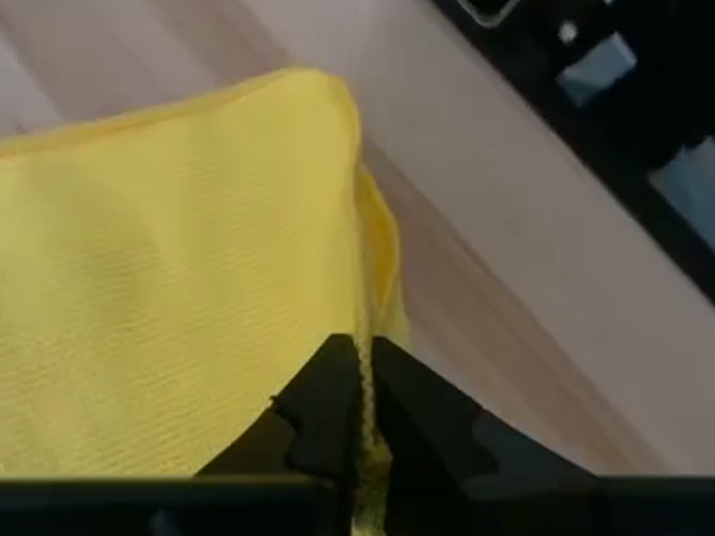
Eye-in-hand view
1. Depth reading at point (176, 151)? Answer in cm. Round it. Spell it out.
Fifteen centimetres
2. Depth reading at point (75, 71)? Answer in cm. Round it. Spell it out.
Sixteen centimetres
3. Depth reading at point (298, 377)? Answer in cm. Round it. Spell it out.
Nine centimetres
